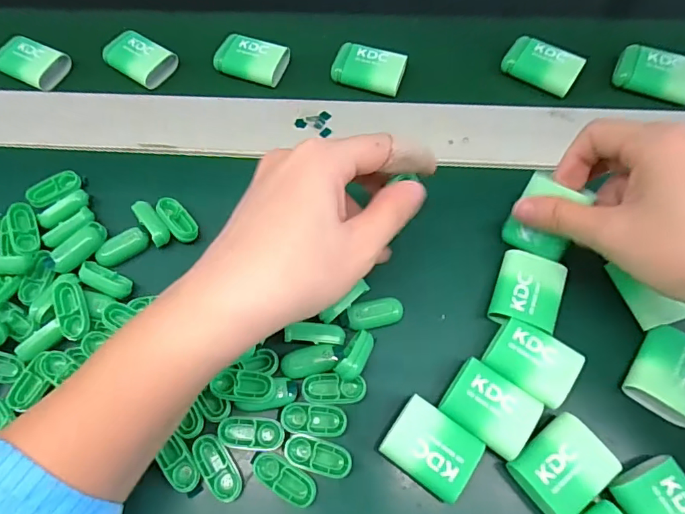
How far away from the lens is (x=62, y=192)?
29.2cm

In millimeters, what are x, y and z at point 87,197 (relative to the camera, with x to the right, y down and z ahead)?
(-165, -38, 292)

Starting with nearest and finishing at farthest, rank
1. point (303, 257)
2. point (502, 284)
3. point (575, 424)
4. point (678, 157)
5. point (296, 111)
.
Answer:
point (303, 257) → point (678, 157) → point (575, 424) → point (502, 284) → point (296, 111)

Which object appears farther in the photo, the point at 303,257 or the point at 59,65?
the point at 59,65

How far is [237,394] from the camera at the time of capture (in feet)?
0.784

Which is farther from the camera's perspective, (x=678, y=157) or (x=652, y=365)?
(x=652, y=365)

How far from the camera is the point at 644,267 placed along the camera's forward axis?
0.226 meters

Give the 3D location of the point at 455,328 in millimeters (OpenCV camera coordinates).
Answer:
(65, 41, 282)

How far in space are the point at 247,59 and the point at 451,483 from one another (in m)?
0.305

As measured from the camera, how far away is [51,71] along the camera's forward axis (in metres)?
0.343

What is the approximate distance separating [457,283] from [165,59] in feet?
0.880

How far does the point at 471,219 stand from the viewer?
30.4 cm

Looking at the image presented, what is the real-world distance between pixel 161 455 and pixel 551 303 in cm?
22.5

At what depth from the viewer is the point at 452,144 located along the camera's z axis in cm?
33.0

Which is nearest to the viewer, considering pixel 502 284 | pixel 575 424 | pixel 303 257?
pixel 303 257

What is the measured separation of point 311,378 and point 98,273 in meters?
0.141

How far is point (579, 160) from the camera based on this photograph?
0.870ft

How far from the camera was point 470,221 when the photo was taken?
11.95 inches

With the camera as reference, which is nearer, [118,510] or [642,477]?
[118,510]

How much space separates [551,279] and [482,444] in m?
0.100

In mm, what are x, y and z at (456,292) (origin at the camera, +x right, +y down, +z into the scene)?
(67, 21, 288)

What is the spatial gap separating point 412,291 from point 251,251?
0.127 metres

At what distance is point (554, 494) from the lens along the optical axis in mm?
235
